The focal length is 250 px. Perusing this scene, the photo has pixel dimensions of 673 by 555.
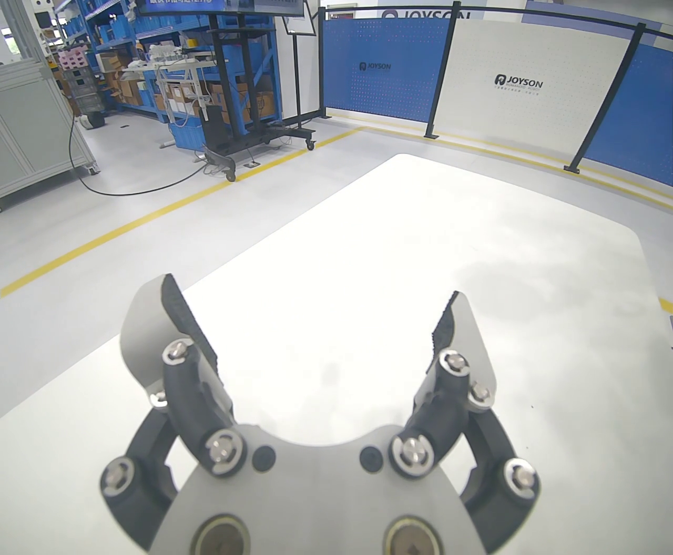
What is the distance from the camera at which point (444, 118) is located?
2643 mm

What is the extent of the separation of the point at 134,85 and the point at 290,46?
2637 millimetres

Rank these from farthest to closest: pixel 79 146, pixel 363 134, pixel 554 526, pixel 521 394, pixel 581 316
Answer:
pixel 363 134, pixel 79 146, pixel 581 316, pixel 521 394, pixel 554 526

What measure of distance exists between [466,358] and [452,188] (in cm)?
61.8

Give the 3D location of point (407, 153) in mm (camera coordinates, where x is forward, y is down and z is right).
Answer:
(2479, -1291, 864)

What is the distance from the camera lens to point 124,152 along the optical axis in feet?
8.372

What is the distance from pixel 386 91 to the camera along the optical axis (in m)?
2.824

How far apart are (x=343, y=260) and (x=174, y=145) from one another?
317.4 cm

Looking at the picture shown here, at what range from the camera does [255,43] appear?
2.313m

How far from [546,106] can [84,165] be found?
4127mm

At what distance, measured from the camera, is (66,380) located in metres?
0.246

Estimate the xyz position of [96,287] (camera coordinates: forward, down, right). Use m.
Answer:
(1.137, 0.023, -1.061)

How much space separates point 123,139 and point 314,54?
2.537m

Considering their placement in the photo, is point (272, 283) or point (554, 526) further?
point (272, 283)

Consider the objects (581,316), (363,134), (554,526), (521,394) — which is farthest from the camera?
(363,134)

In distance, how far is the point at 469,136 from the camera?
2.602 m

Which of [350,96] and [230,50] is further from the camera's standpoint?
[350,96]

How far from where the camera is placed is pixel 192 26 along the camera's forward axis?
2170 millimetres

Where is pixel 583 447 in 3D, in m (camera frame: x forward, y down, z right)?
(0.216, 0.159, 0.252)

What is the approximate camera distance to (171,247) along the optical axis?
1.368 meters

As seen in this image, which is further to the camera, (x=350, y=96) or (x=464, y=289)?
(x=350, y=96)

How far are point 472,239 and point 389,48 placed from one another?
3228 mm

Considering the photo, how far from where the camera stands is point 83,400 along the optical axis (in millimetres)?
232
